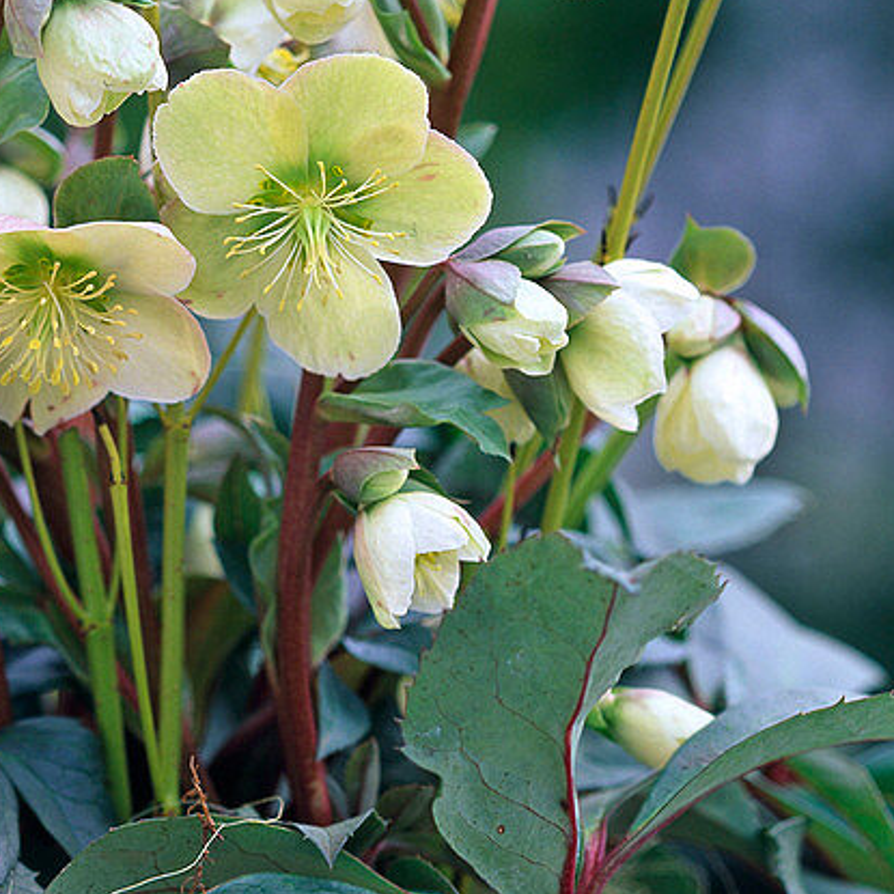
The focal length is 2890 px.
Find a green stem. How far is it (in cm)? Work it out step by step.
Pixel: (95, 621)
Edges: (67, 431), (119, 819)
Apparent span = √((119 - 67)² + (819 - 431)²) = 391 px
True span ≈ 8.1 cm
Distance = focal length · true span / apparent span = 2890 · 8.1 / 391 = 59.9 cm
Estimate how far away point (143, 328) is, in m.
0.55
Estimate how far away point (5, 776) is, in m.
0.61
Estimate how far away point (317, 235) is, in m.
0.54
